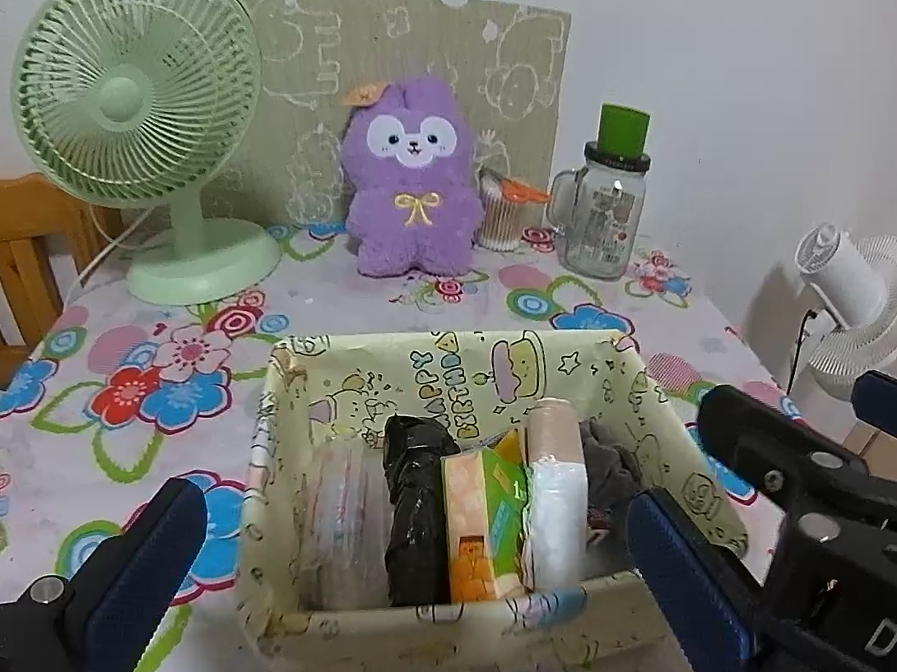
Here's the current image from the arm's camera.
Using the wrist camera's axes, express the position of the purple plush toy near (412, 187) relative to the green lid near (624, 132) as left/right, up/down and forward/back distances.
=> left by 21.0 centimetres, then down by 6.0 centimetres, then forward by 3.3 centimetres
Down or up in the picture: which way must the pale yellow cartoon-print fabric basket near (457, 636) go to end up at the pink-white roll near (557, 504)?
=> up
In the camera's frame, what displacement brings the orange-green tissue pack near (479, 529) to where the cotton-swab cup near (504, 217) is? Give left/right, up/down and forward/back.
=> right by 7.5 centimetres, then up by 20.9 centimetres, then forward by 35.9 centimetres
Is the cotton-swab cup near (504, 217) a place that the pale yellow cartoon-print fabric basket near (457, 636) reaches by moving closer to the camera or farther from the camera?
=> farther
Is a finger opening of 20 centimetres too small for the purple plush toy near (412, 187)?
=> no
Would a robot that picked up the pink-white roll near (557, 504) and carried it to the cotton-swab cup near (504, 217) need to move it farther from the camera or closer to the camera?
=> farther
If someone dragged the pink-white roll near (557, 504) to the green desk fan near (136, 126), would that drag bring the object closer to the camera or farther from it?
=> farther
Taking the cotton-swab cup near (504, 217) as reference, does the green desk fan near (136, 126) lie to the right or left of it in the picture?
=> left
